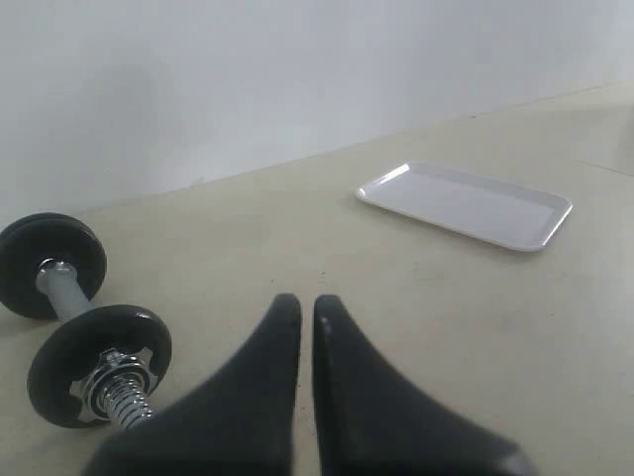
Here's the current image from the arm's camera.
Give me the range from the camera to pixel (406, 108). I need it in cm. 82.6 centimetres.
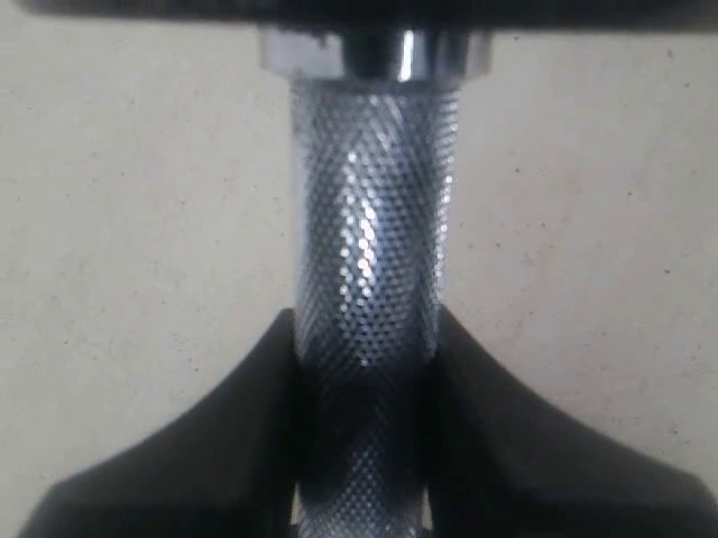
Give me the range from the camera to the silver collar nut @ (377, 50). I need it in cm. 7.4 centimetres.
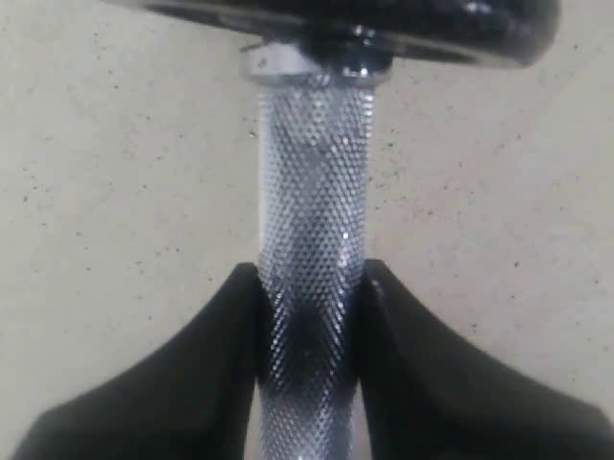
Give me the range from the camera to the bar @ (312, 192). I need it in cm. 10.4 centimetres.
